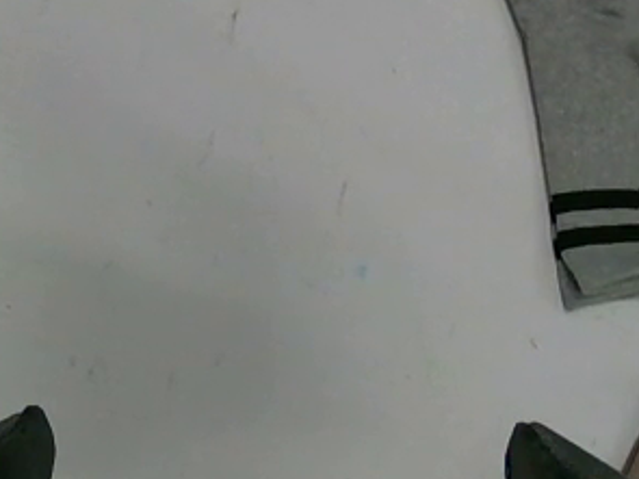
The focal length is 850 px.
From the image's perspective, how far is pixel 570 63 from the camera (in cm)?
45.2

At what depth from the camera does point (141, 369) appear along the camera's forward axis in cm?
32.4

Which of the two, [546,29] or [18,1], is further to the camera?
[546,29]

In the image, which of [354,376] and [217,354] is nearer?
[217,354]

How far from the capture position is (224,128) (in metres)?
0.359

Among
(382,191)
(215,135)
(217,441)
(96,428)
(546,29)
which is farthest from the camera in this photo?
(546,29)

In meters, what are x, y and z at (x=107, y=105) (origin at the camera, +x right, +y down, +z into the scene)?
(-0.083, -0.052, 0.337)

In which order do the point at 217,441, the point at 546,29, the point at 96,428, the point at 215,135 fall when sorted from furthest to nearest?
the point at 546,29
the point at 215,135
the point at 217,441
the point at 96,428

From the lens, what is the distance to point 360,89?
1.296ft

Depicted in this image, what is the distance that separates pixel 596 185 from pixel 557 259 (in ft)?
0.151

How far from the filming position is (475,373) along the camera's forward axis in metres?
0.401

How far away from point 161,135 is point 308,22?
0.296 ft

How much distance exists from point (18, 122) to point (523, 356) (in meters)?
0.254

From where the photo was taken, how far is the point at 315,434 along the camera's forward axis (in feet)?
1.164

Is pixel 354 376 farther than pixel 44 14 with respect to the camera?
Yes

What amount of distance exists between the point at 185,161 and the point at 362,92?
9.5 cm

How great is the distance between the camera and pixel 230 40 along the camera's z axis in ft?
1.206

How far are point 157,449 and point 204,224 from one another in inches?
3.63

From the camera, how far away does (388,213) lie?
0.391m

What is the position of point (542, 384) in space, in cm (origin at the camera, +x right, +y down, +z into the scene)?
(11.2, 7.3, 42.0)

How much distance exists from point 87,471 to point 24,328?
58 millimetres

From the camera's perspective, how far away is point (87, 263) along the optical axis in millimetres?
322

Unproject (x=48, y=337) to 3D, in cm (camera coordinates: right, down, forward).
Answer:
(-10.0, 3.6, 31.0)
